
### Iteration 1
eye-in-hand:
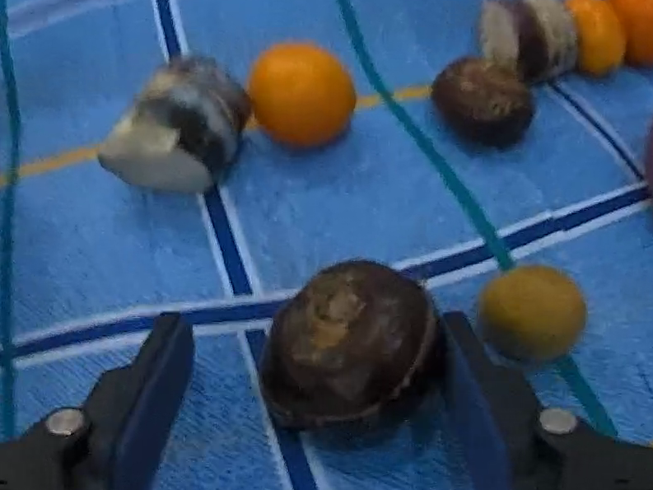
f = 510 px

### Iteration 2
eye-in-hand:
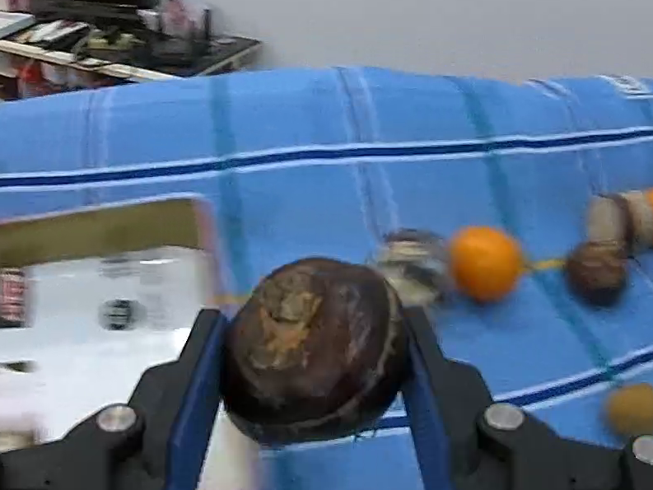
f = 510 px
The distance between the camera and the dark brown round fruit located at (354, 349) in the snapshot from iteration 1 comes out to 10.3 centimeters.
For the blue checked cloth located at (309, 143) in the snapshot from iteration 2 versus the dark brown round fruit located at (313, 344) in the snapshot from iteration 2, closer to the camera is the dark brown round fruit.
